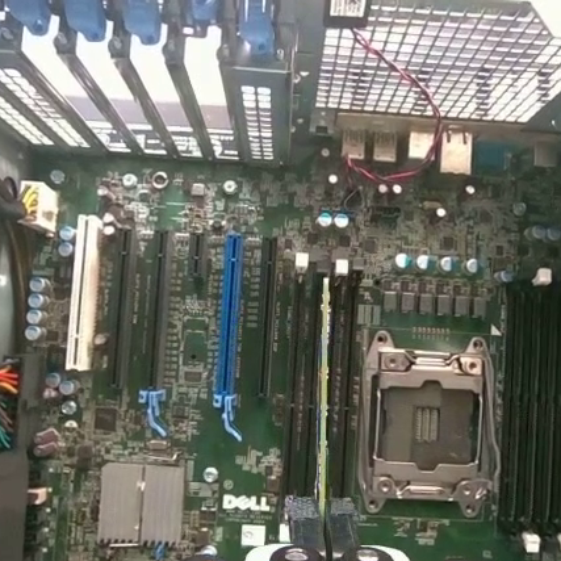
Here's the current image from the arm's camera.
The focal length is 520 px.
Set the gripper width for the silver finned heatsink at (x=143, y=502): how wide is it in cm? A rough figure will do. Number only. 5
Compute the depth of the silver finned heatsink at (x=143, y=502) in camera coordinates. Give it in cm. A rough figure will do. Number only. 29
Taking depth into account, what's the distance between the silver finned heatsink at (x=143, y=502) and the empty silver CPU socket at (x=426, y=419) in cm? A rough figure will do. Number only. 17
